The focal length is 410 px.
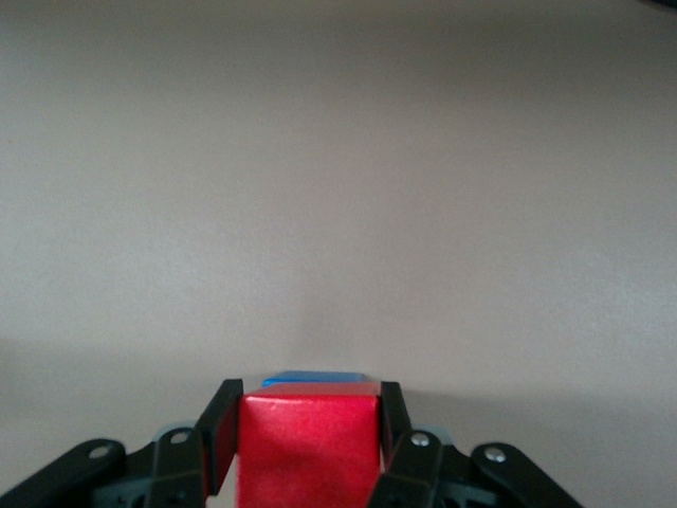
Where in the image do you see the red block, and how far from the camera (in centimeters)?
(307, 445), 14.4 centimeters

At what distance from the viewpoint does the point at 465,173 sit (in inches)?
10.34

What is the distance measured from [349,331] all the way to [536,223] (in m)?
0.134

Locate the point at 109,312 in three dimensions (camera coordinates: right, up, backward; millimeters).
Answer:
(-152, -37, -266)

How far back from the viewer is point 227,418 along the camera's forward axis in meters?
0.136

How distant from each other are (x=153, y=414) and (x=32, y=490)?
0.554 ft

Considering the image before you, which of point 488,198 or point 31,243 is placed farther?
point 31,243

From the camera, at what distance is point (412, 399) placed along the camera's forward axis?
240 mm

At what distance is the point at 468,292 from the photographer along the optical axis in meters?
0.249

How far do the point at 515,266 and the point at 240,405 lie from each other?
0.182m

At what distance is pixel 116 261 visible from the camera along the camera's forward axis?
0.891 feet

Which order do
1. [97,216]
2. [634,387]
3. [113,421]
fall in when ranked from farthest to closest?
[97,216] > [113,421] > [634,387]

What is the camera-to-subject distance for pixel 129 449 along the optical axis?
0.249 meters

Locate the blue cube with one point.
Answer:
[314, 378]

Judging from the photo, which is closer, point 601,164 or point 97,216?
point 601,164

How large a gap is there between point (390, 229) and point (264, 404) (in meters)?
0.146

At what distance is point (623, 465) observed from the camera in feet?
0.736

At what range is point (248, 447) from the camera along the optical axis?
14.5 centimetres

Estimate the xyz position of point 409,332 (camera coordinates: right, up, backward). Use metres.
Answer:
(0.041, -0.047, -0.247)
